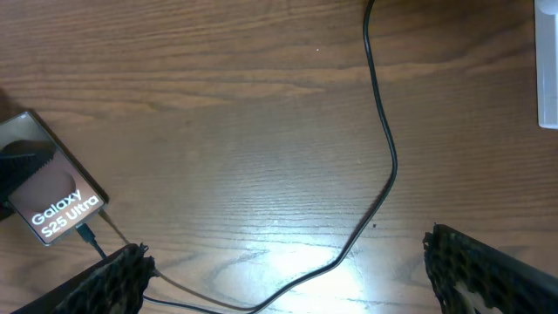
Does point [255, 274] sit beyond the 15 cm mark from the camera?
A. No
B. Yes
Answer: B
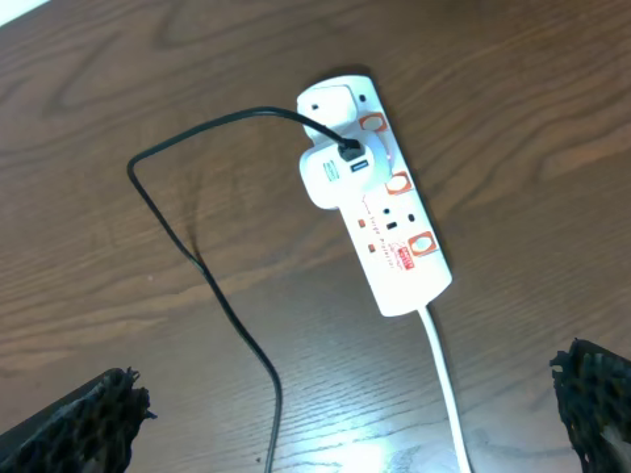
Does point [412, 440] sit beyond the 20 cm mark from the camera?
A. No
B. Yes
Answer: B
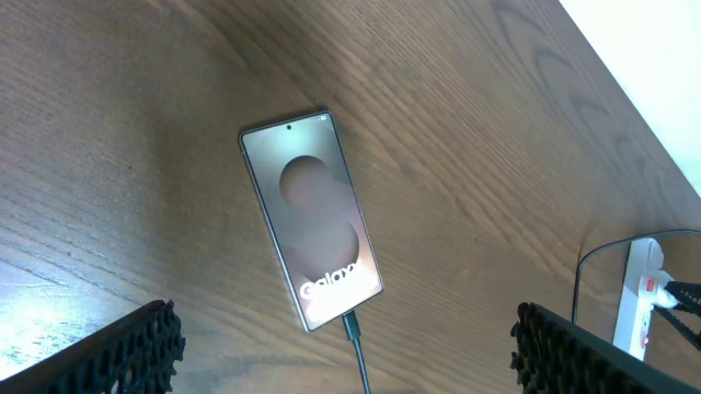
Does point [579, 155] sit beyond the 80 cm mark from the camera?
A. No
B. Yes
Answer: A
